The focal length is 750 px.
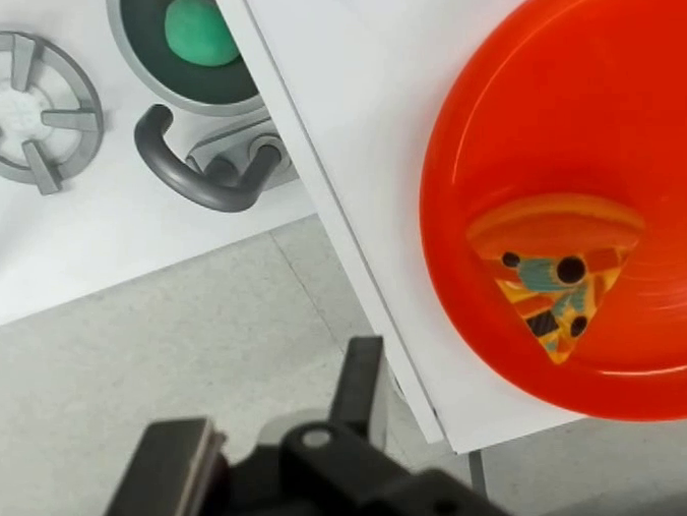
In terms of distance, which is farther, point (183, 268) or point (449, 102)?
point (183, 268)

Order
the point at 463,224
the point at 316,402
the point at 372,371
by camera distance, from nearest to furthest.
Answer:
1. the point at 372,371
2. the point at 463,224
3. the point at 316,402

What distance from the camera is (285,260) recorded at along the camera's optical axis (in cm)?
127.6

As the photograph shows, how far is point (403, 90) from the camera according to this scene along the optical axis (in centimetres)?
27.3

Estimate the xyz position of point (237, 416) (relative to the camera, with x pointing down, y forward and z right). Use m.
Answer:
(0.296, 1.424, -0.194)

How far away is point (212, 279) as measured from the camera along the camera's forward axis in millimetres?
1308

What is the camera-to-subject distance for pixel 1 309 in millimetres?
814

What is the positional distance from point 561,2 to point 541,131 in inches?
1.78

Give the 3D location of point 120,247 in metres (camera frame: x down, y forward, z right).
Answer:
(-0.009, 0.765, -0.213)

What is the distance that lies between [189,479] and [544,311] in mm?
198

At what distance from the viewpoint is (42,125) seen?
2.334ft

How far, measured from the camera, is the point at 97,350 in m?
1.395

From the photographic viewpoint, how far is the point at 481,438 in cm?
33.0

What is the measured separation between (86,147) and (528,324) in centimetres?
54.5

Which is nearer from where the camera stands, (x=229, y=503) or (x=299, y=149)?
(x=229, y=503)

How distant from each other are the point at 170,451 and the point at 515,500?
4.487ft

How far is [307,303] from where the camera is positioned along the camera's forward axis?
1.305 metres

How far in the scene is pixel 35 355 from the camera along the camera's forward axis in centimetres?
141.5

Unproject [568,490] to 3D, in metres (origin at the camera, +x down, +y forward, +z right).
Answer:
(0.434, 1.337, 0.419)

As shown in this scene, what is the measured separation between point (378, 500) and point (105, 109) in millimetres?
672

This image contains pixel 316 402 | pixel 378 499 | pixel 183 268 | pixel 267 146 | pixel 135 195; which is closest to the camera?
pixel 378 499

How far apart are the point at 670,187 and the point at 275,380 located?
1165 millimetres
